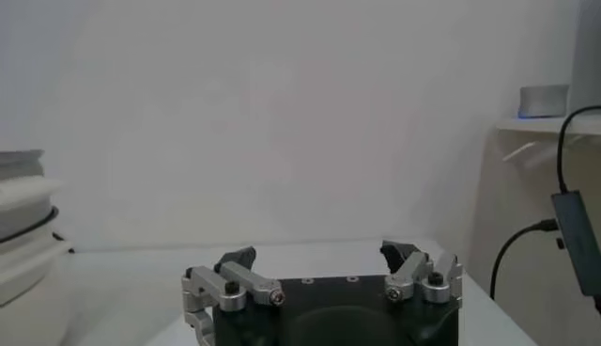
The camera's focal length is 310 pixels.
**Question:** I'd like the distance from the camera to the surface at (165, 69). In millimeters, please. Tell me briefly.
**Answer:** Somewhere near 543 mm.

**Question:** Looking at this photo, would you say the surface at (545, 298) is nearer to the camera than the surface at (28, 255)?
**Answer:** No.

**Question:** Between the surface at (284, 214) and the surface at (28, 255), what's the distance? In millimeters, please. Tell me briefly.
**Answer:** Approximately 388 mm.

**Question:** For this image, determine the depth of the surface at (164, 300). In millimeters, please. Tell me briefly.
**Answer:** Somewhere near 432 mm.

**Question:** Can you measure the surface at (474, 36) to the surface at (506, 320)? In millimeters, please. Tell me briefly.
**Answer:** Close to 429 mm.

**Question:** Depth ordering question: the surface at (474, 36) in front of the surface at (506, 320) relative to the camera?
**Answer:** No.

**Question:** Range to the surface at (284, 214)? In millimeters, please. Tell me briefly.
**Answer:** The depth is 601 mm.

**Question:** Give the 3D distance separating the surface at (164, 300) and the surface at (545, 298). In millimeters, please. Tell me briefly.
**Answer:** Close to 663 mm.

